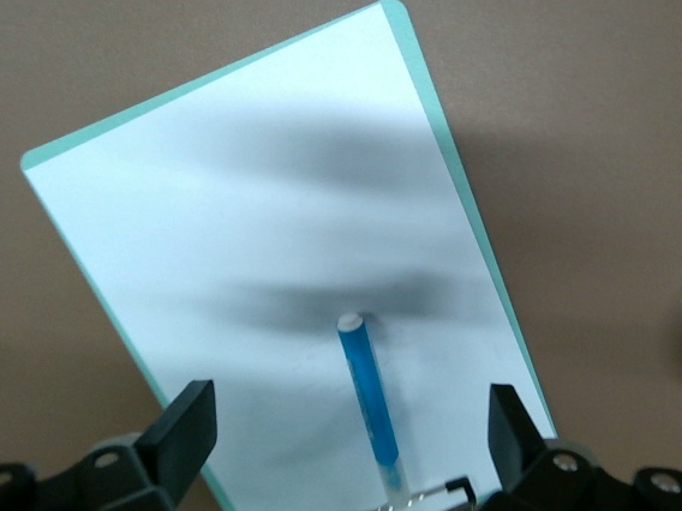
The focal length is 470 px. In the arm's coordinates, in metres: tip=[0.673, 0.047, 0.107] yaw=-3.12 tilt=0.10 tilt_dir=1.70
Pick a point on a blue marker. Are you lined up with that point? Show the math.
Blue marker: pixel (353, 335)
Where the gripper would land: (364, 290)
Offset right in the picture ≈ -0.006 m
Offset up in the picture ≈ -0.023 m
Picture right, in the arm's axes = (cos(yaw), sin(yaw)) = (cos(-3.12), sin(-3.12)) = (-1.000, -0.022)
Picture up, in the arm's axes = (-sin(yaw), cos(yaw)) = (0.022, -1.000)
Move = offset right × picture right + offset up × picture up = -0.006 × (-1.000, -0.022) + (-0.023) × (0.022, -1.000) = (0.005, 0.023) m
Target = tip + move = (0.673, 0.047) + (0.005, 0.023) = (0.678, 0.070) m
Distance to move = √(0.005² + 0.023²) = 0.024 m
Lined up (within 0.02 m)? 0.024 ≥ 0.02, so no
